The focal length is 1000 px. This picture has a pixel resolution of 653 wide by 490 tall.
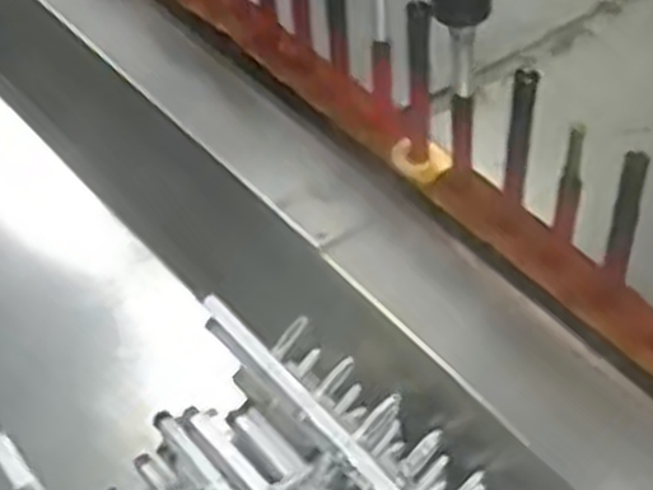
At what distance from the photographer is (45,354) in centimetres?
119.3

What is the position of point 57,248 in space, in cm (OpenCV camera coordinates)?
(-32.2, 0.6, 124.4)

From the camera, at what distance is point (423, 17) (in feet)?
2.398

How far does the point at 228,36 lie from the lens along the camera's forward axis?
966 mm

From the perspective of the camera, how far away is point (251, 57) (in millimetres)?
945

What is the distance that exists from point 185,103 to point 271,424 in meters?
0.394

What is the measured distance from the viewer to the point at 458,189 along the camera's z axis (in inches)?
30.35

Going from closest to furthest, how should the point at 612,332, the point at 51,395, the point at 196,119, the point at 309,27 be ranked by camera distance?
the point at 612,332
the point at 309,27
the point at 196,119
the point at 51,395

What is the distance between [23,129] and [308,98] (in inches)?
20.37

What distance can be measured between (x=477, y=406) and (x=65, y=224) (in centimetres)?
67.9

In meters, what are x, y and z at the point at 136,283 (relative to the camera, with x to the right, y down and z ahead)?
(-0.228, 0.047, 1.240)

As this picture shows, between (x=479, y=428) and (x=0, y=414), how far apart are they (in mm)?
634

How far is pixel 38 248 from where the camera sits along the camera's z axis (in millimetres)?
1237

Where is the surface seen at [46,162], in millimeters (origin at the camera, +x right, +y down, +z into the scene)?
(-343, -101, 1278)

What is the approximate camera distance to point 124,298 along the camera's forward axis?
1221 millimetres

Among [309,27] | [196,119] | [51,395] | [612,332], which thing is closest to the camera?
[612,332]

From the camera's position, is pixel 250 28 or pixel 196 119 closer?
pixel 250 28

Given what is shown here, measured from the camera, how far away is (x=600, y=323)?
689 millimetres

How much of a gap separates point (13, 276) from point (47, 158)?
0.516 feet

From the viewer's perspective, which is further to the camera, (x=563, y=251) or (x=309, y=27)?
(x=309, y=27)

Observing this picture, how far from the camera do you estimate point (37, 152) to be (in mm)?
1278

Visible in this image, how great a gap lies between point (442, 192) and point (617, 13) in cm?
34.1
